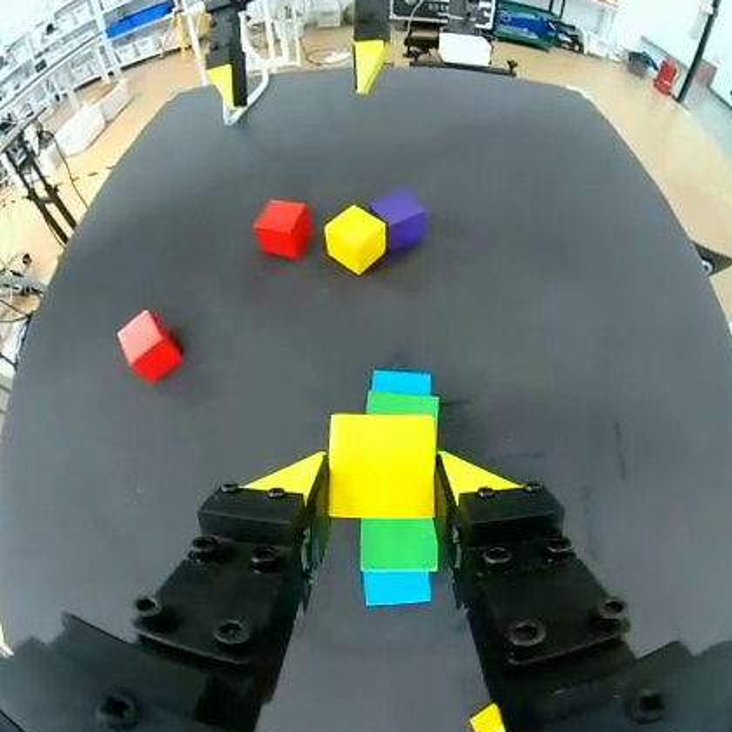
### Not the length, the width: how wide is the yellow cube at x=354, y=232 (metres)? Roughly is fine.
around 0.04 metres

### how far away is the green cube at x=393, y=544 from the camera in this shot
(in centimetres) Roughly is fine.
around 12 centimetres

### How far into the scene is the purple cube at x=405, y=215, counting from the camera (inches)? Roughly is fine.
around 10 inches

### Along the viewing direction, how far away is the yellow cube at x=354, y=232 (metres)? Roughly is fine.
around 0.24 metres

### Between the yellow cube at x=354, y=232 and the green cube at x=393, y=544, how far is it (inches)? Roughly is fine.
around 7 inches

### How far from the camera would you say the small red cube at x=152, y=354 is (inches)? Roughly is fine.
around 8 inches

